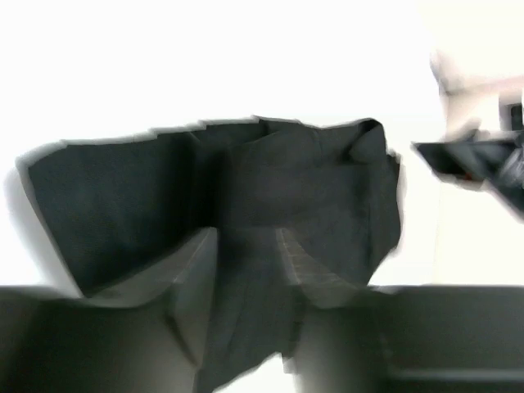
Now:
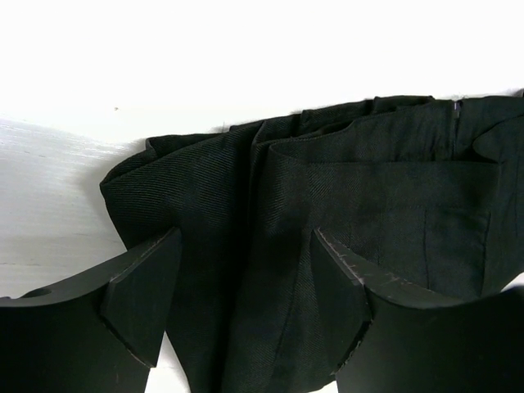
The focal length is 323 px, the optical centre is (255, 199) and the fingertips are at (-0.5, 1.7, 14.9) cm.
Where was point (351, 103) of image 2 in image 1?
[237, 120]
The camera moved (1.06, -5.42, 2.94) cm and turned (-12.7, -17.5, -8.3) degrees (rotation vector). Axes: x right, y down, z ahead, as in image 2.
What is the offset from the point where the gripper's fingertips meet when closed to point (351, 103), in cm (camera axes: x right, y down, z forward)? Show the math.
Match in image 1: (237, 120)
Lens distortion: small
Corrected for the turn = (237, 120) rotated by (12.7, 17.5, 8.3) degrees = (359, 39)
Disparity in y = 39 − 103 = -64 px
Pixels from centre = 39 − 199 = -160 px
Depth = (focal length × move down − pixels from centre × move ahead) / disparity = (323 × (-5.42) − (-160) × 2.94) / (-64) = (-1750.66 − (-470.4)) / (-64) = -1280.26 / (-64) = 20.0 cm
Right of the camera = (x − centre x) × depth / focal length = (351 − 255) × 20.0 / 323 = 5.9 cm
Down from the camera = (y − centre y) × depth / focal length = (103 − 199) × 20.0 / 323 = -5.9 cm
Offset = (right, down, depth) − fingertips = (5.9, -5.9, 20.0) − (-0.5, 1.7, 14.9) = (6.4, -7.6, 5.1) cm
Between the fingers? no
